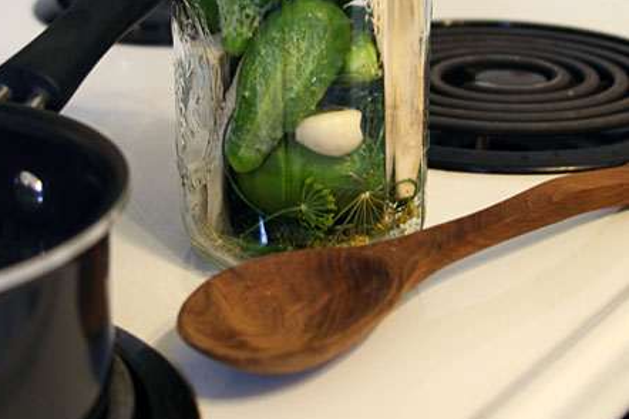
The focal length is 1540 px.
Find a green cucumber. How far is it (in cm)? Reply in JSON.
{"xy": [285, 76], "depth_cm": 58.2}
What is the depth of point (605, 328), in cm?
56.2
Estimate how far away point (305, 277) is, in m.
0.572
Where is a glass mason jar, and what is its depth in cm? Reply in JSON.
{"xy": [300, 30], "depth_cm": 57.9}
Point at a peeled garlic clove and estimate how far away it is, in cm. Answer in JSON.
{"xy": [330, 133], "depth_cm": 58.5}
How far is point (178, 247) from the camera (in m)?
0.638
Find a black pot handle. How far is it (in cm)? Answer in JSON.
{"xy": [86, 29], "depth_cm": 65.0}
